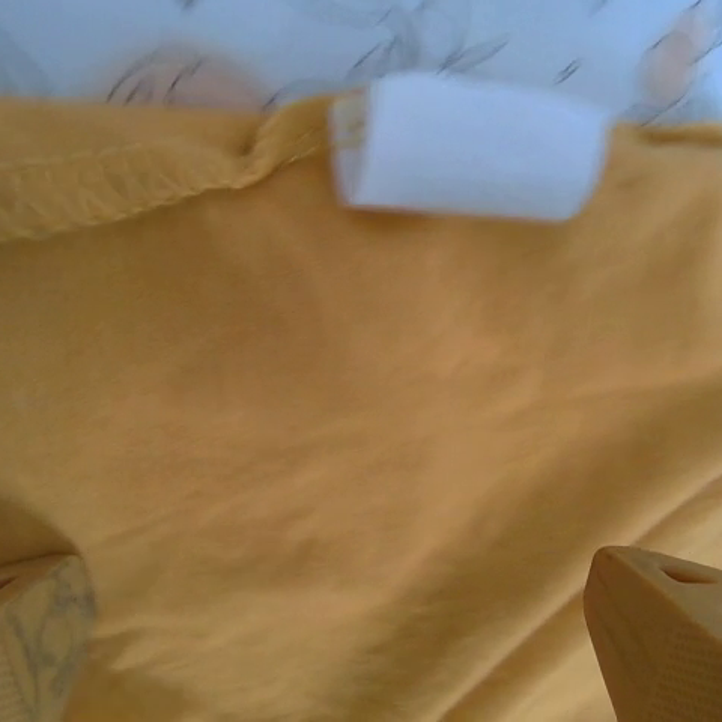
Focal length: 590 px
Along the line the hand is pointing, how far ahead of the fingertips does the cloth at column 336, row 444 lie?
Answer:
0.013 m
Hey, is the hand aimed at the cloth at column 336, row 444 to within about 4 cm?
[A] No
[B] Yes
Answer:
B
